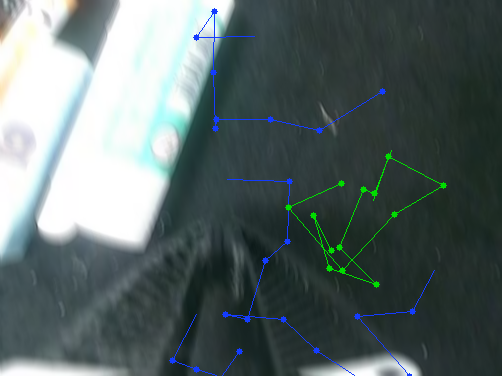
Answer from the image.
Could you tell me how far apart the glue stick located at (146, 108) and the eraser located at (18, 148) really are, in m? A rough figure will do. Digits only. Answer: 0.04
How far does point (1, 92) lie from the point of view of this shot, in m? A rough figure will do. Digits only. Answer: 0.13
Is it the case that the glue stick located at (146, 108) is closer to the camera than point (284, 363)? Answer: No.
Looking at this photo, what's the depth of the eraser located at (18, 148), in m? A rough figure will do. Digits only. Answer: 0.12
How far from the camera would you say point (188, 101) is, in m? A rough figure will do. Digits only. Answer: 0.13
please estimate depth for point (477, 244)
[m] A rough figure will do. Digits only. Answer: 0.15
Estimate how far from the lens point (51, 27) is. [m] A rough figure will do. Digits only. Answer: 0.13
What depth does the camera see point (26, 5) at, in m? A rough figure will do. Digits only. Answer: 0.13
